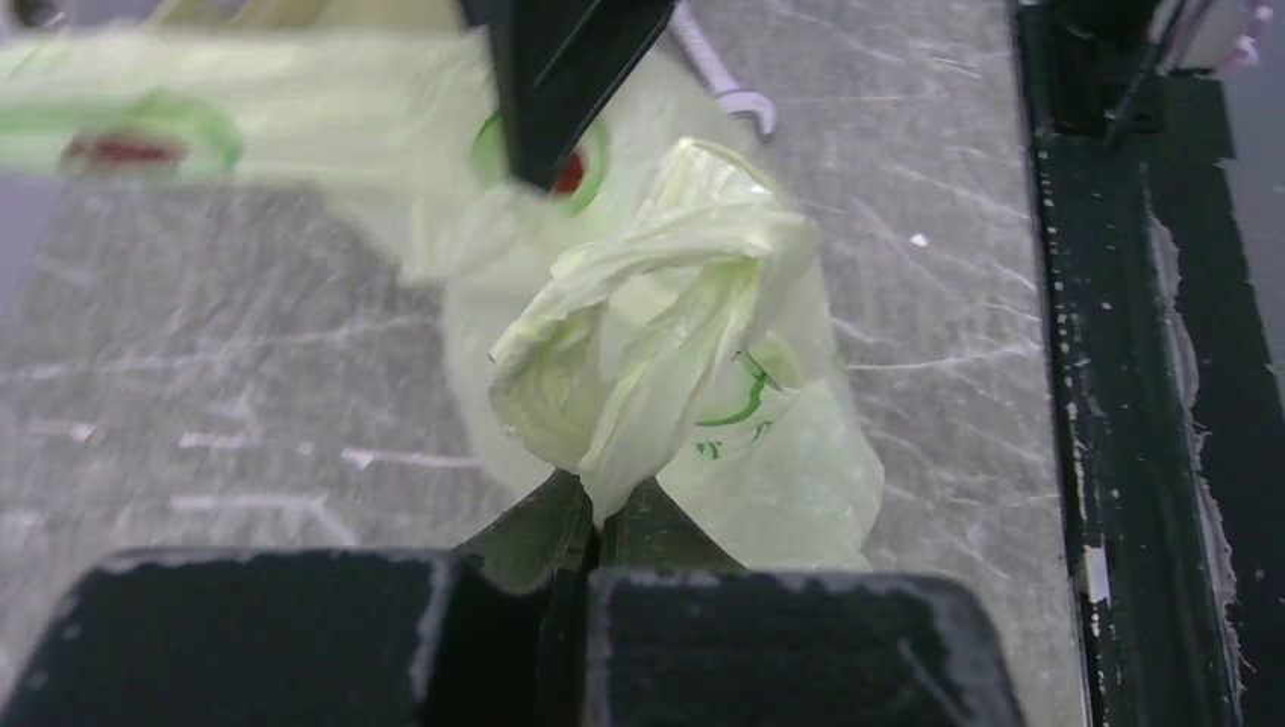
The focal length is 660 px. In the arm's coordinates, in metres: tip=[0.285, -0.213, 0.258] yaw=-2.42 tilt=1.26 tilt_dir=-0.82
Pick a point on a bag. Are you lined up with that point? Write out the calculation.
Bag: pixel (653, 377)
Spot straight below the gripper: (614, 444)
Gap right in the picture ~ 0.013 m
Gap up in the picture ~ -0.001 m
Picture right, in the arm's axes = (cos(yaw), sin(yaw)) = (cos(-2.42), sin(-2.42)) = (-0.751, -0.661)
Picture up, in the arm's axes = (-sin(yaw), cos(yaw)) = (0.661, -0.751)
Move = gap right * picture right + gap up * picture up = 0.013 * (-0.751, -0.661) + (-0.001) * (0.661, -0.751) = (-0.010, -0.008) m
Goal = tip + move = (0.285, -0.213) + (-0.010, -0.008) = (0.275, -0.221) m
Length of the move = sqrt((-0.010)**2 + (-0.008)**2) = 0.013 m
Lined up (within 0.02 m)? 0.013 < 0.02, so yes
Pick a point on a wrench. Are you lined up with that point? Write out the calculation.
Wrench: pixel (743, 102)
Spot straight below the gripper: (614, 444)
Gap right in the picture ~ 0.054 m
Gap up in the picture ~ 0.314 m
Picture right, in the arm's axes = (cos(yaw), sin(yaw)) = (cos(-2.42), sin(-2.42)) = (-0.751, -0.661)
Picture up, in the arm's axes = (-sin(yaw), cos(yaw)) = (0.661, -0.751)
Move = gap right * picture right + gap up * picture up = 0.054 * (-0.751, -0.661) + 0.314 * (0.661, -0.751) = (0.167, -0.272) m
Goal = tip + move = (0.285, -0.213) + (0.167, -0.272) = (0.452, -0.485) m
Length of the move = sqrt(0.167**2 + (-0.272)**2) = 0.319 m
Lined up (within 0.02 m)? 0.319 >= 0.02, so no
